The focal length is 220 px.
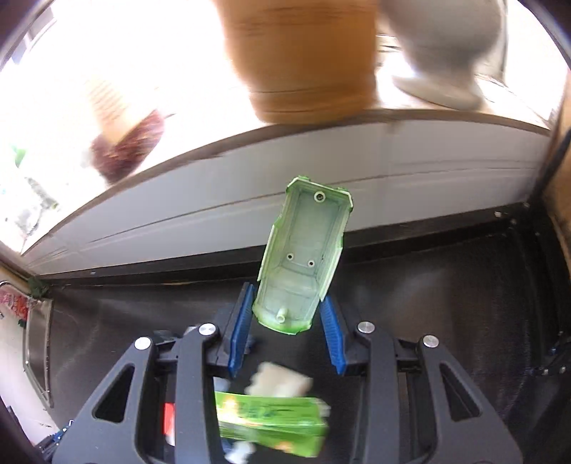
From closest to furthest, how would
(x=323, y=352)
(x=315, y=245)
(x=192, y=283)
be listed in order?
(x=315, y=245) < (x=323, y=352) < (x=192, y=283)

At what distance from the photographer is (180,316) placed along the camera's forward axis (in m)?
0.258

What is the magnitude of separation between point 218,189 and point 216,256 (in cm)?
10.8

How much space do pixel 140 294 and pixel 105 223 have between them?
0.177 m

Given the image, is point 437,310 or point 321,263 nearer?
point 321,263

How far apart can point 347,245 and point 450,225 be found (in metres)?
0.116

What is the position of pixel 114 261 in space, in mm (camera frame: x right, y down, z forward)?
(-256, 39, 250)

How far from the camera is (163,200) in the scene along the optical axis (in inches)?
5.77

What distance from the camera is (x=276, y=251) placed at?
0.109 metres

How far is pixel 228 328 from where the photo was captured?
0.251ft

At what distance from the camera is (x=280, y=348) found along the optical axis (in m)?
0.209

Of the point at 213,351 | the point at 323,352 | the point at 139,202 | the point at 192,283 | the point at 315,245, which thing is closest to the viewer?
the point at 213,351

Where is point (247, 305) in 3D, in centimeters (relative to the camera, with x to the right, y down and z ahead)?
(-1.8, 3.2, 9.7)

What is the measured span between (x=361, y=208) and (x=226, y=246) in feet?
0.439

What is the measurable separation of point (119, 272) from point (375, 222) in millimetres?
370

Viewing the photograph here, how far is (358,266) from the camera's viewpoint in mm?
225

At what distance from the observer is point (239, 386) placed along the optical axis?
0.196 m

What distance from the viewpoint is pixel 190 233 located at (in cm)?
19.1

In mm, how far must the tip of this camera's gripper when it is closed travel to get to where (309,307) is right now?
23

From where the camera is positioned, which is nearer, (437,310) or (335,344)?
(335,344)

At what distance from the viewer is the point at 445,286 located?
18.7 centimetres

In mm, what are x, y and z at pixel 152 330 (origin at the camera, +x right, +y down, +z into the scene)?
(-200, 140, 258)

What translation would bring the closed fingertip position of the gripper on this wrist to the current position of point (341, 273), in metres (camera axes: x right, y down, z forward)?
(0.056, 0.005, 0.098)

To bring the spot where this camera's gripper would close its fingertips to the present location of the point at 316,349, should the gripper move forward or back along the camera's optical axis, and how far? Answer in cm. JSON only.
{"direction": "forward", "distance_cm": 7.0}

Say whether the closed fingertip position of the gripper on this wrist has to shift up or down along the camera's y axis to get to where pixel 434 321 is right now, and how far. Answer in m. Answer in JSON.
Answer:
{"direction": "down", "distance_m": 0.051}

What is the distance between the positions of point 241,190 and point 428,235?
0.181m
